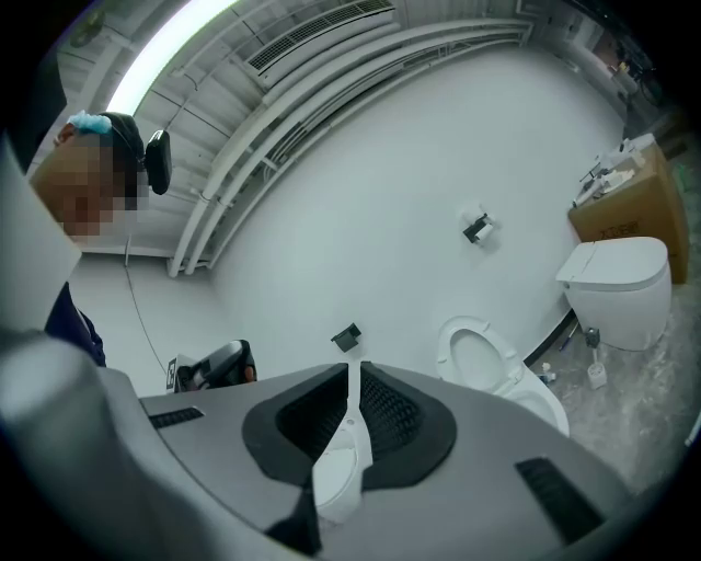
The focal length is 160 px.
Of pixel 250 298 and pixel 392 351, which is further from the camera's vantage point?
pixel 250 298

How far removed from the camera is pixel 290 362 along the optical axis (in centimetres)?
130.6

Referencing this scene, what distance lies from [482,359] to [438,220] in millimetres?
820

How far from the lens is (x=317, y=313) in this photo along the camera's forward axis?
1212mm

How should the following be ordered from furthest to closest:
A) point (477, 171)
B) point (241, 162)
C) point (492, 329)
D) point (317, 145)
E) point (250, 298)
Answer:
point (250, 298), point (317, 145), point (241, 162), point (477, 171), point (492, 329)

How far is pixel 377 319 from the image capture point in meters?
1.077

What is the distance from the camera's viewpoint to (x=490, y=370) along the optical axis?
57.7cm

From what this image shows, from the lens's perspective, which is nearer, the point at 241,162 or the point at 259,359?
the point at 241,162

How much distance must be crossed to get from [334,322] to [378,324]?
12.45 inches

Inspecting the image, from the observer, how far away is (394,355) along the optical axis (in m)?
1.042

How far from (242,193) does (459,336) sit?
222.2 cm

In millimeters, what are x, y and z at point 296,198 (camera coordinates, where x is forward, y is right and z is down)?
(1254, -457, -692)

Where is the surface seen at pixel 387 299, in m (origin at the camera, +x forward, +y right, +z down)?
(1.055, 0.233, 0.115)

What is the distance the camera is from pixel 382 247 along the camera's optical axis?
1055 millimetres

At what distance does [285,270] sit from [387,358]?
1029 millimetres

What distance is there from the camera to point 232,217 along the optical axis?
4.990 ft

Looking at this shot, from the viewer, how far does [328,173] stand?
1.161 m
